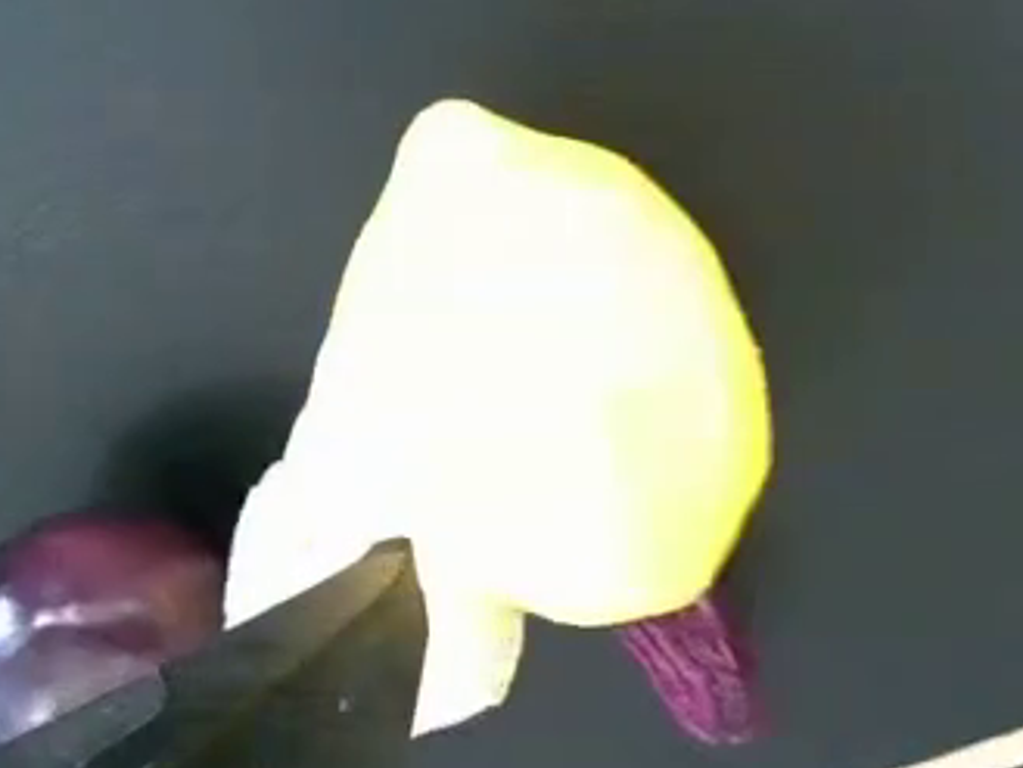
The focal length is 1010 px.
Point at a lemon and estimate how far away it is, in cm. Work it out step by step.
Position in the image: (545, 418)
Edge pixels: (413, 711), (641, 172)
Size in the image = sqrt((641 - 413)^2 + (711 - 172)^2) = 585 px
Actual size ≈ 6.5 cm
Depth = focal length * actual size / size in the image = 1010 * 6.5 / 585 = 11.2 cm
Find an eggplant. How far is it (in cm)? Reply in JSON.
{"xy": [79, 617], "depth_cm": 14.4}
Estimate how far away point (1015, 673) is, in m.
0.213
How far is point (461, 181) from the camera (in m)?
0.114
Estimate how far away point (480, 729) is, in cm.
21.6
